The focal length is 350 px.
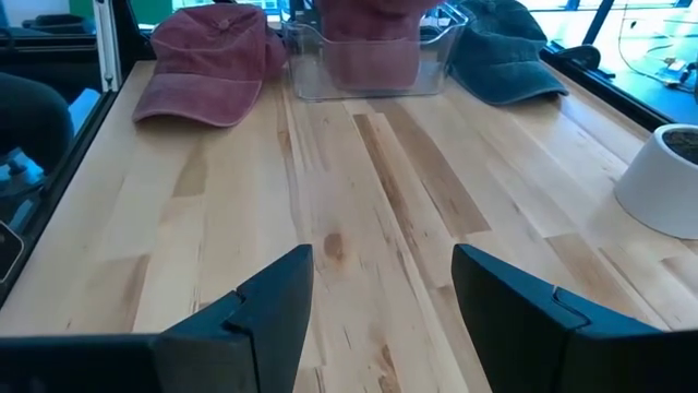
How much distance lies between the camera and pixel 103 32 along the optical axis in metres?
0.501

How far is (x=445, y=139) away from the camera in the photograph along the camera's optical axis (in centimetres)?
45.3

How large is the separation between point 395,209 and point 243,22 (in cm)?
35.9

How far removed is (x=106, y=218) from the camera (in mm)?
324

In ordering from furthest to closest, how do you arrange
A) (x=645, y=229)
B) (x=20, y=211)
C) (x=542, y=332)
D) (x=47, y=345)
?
(x=645, y=229) → (x=20, y=211) → (x=542, y=332) → (x=47, y=345)

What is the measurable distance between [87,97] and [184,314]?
0.390 metres

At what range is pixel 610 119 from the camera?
512 millimetres

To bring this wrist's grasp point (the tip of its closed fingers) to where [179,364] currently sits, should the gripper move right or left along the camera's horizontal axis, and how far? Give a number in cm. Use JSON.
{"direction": "left", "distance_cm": 2.9}

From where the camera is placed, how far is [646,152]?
1.146 feet

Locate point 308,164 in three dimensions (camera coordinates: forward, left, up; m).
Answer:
(0.401, 0.053, 0.037)

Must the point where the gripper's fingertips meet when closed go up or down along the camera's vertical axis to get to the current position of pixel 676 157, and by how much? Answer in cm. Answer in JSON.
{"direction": "up", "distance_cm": 5.4}

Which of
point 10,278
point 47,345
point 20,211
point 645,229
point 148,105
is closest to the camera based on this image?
point 47,345

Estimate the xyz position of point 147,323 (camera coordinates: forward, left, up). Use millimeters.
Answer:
(255, 151, -92)

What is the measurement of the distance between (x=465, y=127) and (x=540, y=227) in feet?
0.603

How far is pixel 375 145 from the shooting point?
435 millimetres

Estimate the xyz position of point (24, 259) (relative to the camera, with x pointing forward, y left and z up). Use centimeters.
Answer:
(28.1, 26.7, -5.0)

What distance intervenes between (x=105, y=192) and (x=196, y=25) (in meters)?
0.279

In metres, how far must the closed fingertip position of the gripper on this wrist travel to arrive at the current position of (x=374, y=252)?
0.207

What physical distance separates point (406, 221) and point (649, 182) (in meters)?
0.243

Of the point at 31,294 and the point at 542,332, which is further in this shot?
the point at 31,294

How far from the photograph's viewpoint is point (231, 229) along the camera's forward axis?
12.75 inches

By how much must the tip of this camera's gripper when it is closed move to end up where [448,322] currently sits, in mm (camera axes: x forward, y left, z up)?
(159, -61, -77)

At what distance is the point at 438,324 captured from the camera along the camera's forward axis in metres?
0.266

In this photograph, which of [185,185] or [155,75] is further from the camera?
[155,75]

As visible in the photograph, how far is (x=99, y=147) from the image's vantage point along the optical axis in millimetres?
401

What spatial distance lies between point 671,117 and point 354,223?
0.486 meters

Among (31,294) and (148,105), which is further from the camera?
(148,105)
